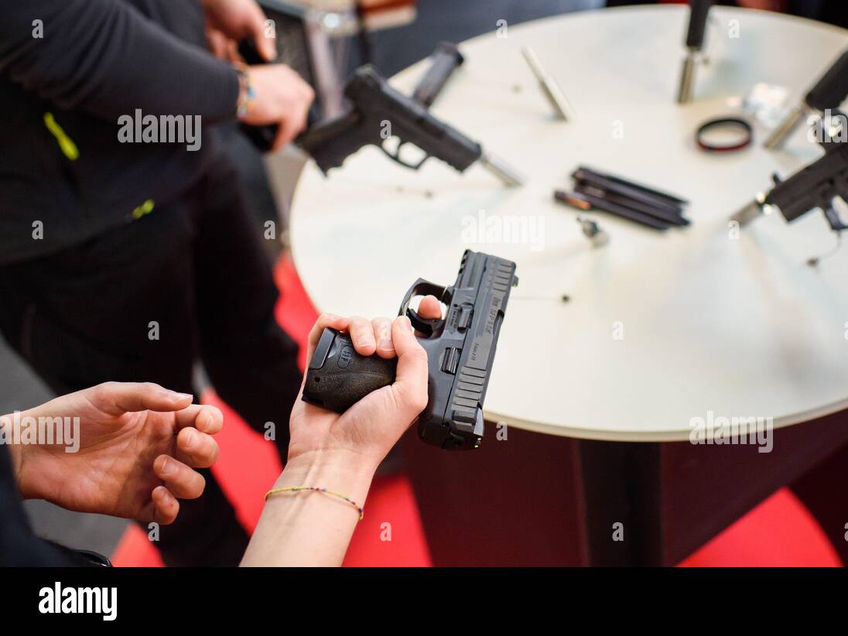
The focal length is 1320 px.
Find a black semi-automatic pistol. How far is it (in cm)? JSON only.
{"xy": [443, 353], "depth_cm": 88.2}
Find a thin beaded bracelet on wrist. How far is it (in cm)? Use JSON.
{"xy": [316, 490], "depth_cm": 78.7}
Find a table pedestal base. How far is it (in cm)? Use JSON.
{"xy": [699, 487], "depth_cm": 115.6}
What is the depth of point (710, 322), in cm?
109.2
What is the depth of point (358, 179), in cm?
129.8
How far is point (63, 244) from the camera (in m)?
1.152
